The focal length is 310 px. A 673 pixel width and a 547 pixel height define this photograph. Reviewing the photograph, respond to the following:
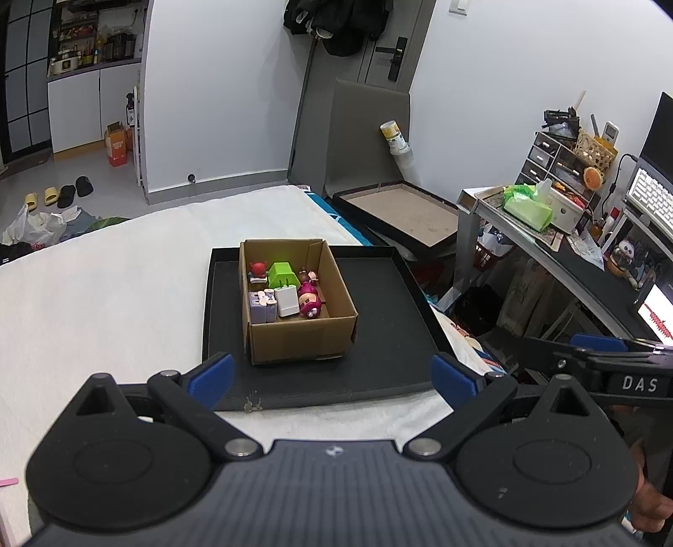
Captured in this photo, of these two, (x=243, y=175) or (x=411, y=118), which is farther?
(x=243, y=175)

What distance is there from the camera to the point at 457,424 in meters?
0.066

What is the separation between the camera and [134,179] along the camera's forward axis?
5.496 ft

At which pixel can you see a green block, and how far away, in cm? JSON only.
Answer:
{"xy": [281, 272], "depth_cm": 55.0}

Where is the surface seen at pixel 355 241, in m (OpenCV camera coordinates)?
(0.054, -0.097, 0.760)

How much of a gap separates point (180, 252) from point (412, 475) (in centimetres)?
68.0

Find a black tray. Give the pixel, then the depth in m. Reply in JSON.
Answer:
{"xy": [387, 337], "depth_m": 0.562}

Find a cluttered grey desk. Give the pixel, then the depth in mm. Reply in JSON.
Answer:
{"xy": [547, 244], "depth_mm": 489}

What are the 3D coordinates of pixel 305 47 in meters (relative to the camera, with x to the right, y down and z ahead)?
(-0.160, -1.334, 1.424)

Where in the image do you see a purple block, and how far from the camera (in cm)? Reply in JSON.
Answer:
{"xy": [261, 307], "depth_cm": 49.3}

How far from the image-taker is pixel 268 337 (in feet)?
1.369

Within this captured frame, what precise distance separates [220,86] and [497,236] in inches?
58.80

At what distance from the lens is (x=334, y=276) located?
527 millimetres

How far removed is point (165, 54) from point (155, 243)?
115.9 cm

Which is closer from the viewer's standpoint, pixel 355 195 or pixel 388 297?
pixel 388 297

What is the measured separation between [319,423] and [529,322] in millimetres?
727

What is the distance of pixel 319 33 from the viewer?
109.5cm

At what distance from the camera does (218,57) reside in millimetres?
1216

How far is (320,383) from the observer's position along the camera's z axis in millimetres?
463

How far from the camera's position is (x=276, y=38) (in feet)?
4.258

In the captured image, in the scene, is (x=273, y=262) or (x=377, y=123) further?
(x=377, y=123)

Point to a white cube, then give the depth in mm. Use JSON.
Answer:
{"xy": [287, 301], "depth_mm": 533}

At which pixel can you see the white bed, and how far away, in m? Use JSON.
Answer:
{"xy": [105, 303], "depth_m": 0.478}
